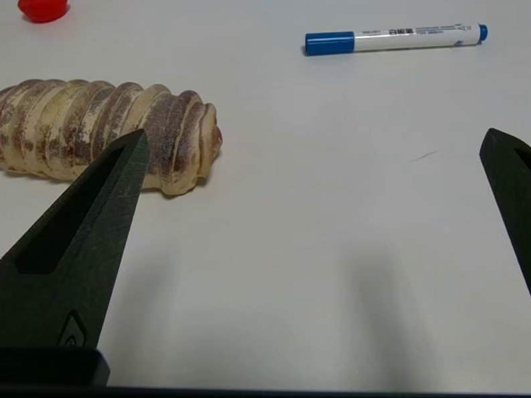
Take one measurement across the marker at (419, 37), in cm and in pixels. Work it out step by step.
Actual span ≈ 15.0 cm
Edge pixels: (304, 44), (487, 33)
Span in pixels = √((487 - 304)² + (44 - 33)²) = 183 px
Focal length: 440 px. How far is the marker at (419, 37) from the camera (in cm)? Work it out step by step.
Depth = focal length × actual span / span in pixels = 440 × 15.0 / 183 = 36.1 cm
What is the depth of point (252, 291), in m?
0.20
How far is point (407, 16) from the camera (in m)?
0.41
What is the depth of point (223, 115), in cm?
30.4
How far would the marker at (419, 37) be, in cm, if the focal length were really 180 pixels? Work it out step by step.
Depth = focal length × actual span / span in pixels = 180 × 15.0 / 183 = 14.8 cm
